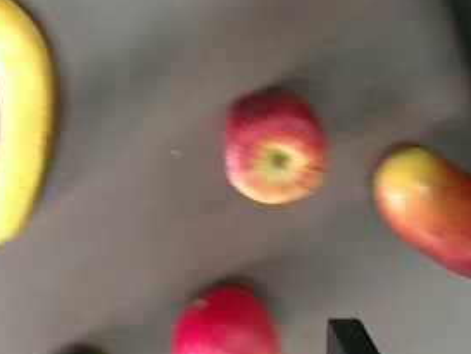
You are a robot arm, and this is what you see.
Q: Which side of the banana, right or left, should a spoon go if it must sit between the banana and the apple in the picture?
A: right
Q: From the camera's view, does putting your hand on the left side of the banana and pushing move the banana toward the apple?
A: yes
